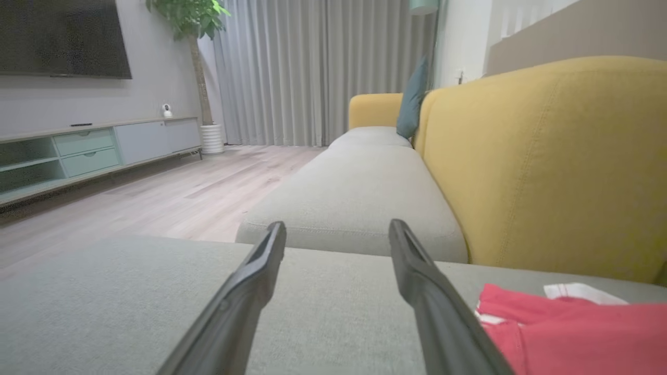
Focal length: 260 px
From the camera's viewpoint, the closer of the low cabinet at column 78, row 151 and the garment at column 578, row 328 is the garment.
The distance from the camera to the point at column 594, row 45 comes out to 0.64 m.
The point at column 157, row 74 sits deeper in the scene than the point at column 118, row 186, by 0.56 m.
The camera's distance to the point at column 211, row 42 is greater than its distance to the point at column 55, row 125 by 1.68 m.
